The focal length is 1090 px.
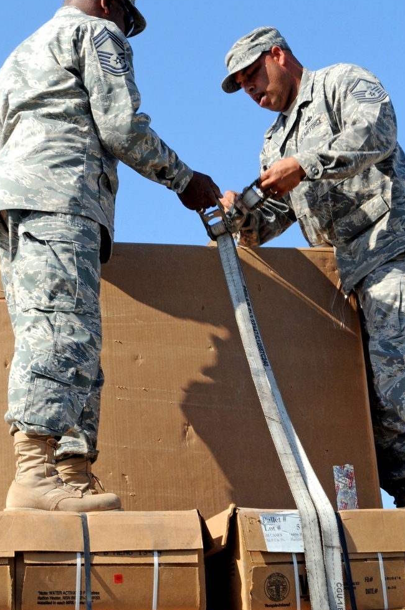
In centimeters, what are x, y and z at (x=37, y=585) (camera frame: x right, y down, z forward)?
(-43, 73, 289)

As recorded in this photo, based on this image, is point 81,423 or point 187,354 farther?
point 187,354

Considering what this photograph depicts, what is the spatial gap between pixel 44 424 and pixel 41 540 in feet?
1.37

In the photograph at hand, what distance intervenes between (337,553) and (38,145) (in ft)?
5.29

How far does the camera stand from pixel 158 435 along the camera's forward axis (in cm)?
399

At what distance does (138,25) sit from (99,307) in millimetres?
1287

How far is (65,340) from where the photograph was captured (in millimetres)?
3327

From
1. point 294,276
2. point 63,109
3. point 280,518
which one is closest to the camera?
point 280,518

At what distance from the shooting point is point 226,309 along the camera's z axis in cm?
422

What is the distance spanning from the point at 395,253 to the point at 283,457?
1.01 m

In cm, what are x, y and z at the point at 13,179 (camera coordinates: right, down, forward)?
(-62, -41, 355)

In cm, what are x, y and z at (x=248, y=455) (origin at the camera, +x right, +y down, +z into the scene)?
(17, 56, 408)

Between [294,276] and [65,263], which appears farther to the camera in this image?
[294,276]

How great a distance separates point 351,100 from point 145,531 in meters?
1.89

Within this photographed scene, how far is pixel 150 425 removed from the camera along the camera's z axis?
4000mm

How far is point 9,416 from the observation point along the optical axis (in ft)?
10.7

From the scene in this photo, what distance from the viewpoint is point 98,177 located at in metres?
3.64

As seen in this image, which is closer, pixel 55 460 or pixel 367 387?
pixel 55 460

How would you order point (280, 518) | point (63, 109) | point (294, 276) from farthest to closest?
1. point (294, 276)
2. point (63, 109)
3. point (280, 518)

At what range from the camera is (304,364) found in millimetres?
4238

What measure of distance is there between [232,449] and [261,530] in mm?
1030

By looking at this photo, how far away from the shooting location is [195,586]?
3.00 m

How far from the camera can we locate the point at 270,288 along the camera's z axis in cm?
432
